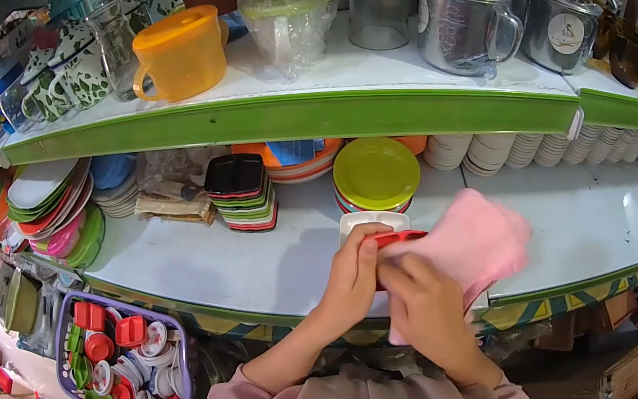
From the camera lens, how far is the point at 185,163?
1.713ft

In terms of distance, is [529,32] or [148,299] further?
[148,299]

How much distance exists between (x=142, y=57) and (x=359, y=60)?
0.20 m

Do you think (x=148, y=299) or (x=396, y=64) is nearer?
(x=396, y=64)

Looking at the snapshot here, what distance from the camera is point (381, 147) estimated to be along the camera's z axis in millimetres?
488

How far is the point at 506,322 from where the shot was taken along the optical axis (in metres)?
0.53

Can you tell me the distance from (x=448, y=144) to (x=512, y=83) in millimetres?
319

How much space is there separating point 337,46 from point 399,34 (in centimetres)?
6.8

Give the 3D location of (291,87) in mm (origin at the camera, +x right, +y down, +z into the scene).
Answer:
(-24, -95, 244)

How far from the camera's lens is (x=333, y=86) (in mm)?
237

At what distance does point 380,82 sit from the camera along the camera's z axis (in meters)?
0.23

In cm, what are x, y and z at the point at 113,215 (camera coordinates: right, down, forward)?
(-51.7, 5.5, 62.7)

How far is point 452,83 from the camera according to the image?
0.23 m

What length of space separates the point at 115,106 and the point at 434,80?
35.5 centimetres

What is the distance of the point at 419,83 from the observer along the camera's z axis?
0.23m

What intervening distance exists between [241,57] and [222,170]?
0.771 ft

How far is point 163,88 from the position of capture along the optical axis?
242 millimetres

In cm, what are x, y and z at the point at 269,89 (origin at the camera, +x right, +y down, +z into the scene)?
(-4.4, -9.5, 24.7)

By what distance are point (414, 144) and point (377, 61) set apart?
34.1 centimetres

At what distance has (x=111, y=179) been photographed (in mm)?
543
